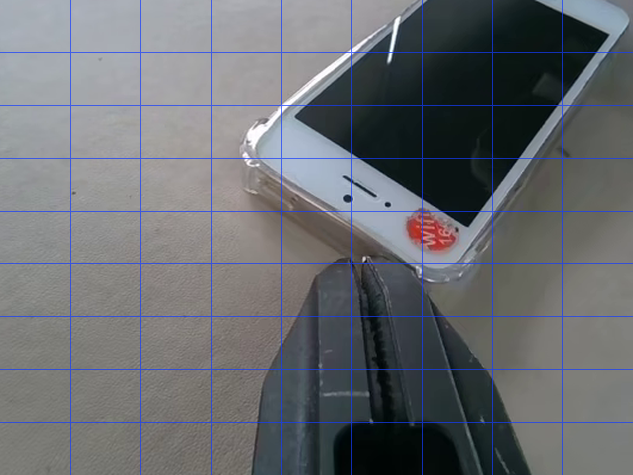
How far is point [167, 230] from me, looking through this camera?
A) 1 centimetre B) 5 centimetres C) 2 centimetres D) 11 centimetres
D
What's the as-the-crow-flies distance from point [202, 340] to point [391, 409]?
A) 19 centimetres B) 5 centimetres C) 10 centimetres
B
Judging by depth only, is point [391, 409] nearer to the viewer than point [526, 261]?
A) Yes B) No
A
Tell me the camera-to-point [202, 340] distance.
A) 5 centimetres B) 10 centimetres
B
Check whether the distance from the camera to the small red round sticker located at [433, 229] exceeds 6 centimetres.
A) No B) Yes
B
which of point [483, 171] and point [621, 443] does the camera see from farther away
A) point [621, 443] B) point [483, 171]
B
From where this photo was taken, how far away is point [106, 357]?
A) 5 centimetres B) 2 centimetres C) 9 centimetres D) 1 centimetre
C
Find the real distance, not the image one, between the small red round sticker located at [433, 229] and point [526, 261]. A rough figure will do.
3 centimetres
